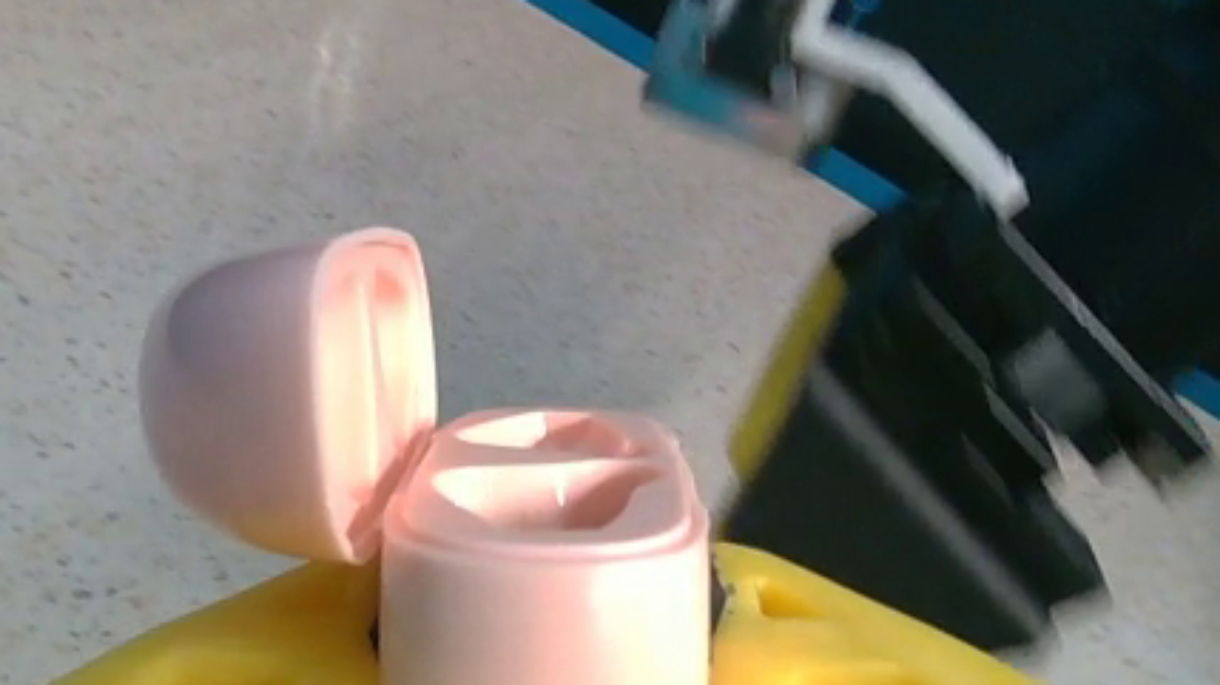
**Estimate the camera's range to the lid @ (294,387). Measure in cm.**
The camera is 7.2 cm from the lid @ (294,387).

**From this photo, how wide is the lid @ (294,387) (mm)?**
That'd be about 23 mm.

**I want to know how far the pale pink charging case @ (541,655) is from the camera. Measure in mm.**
65 mm or so.

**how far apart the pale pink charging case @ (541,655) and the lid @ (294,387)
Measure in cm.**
~2.3 cm

